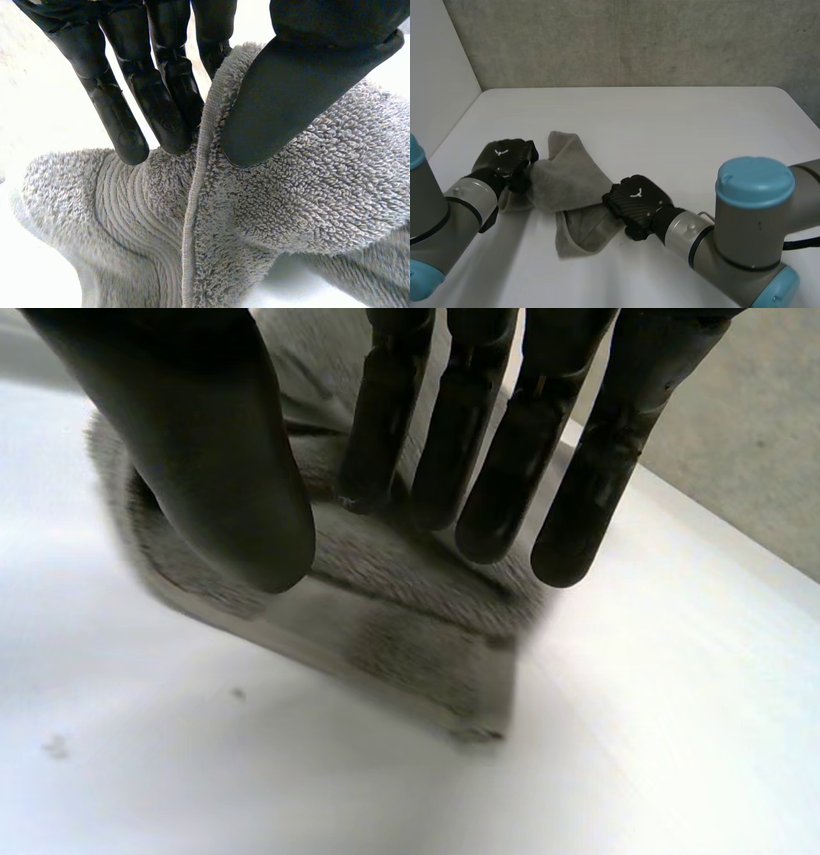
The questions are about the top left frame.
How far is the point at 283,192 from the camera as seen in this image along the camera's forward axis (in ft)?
0.393

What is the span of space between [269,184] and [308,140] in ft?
0.090

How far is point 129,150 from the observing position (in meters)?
0.119

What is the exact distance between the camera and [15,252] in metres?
0.306

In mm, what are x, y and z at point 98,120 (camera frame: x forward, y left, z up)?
(659, 280, 92)

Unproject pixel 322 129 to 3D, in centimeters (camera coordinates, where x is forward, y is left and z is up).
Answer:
(11.6, -5.4, 1.2)

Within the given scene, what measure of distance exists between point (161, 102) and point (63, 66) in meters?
0.599

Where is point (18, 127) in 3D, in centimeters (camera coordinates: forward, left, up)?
(59.8, 45.0, 6.9)

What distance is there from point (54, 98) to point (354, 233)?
68.0cm

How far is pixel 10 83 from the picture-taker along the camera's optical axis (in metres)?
0.566

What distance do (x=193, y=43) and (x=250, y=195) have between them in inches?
25.30

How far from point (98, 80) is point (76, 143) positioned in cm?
61.6

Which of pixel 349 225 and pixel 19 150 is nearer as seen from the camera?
pixel 349 225

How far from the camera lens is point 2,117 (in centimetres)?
58.0

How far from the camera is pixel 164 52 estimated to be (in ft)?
0.430

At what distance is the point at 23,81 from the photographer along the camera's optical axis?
574 mm

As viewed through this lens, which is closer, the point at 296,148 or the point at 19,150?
the point at 296,148

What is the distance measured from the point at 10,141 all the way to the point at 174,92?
653mm

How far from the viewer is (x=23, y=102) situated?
58.6 cm

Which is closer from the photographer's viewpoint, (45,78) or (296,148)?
(296,148)

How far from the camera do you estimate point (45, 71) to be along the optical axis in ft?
1.911
